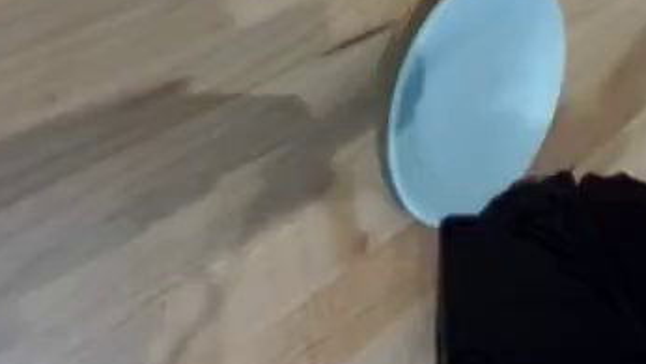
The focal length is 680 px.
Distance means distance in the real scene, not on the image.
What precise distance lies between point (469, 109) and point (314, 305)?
0.101m

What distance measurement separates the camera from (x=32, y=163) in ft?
0.588

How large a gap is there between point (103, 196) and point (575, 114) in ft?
0.834

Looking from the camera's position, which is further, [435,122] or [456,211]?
[456,211]

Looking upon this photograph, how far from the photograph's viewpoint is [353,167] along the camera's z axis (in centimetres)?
25.4

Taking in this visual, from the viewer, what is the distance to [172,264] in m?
0.218

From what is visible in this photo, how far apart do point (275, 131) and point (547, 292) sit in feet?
0.373

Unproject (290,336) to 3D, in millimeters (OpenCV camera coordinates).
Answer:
(-11, 58, 266)

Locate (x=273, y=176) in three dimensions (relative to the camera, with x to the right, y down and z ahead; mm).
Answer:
(-16, -2, 231)

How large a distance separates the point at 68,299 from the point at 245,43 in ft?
0.282

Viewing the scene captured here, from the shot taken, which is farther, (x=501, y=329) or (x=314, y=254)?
(x=314, y=254)

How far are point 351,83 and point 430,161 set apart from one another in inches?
2.20

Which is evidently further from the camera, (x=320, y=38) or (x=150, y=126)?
(x=320, y=38)

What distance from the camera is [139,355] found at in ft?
0.732

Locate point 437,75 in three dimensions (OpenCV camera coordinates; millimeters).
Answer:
(44, -41, 258)

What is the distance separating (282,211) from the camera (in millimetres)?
240

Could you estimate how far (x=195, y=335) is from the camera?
23.5cm

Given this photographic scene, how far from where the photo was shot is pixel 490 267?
14.3cm

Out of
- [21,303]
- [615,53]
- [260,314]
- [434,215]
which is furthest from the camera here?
[615,53]

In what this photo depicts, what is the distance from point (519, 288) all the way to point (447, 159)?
0.483 feet

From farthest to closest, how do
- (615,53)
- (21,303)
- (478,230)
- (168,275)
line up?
(615,53) > (168,275) > (21,303) > (478,230)

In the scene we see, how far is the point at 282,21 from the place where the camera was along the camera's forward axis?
21.0 centimetres

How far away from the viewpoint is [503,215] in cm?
16.1
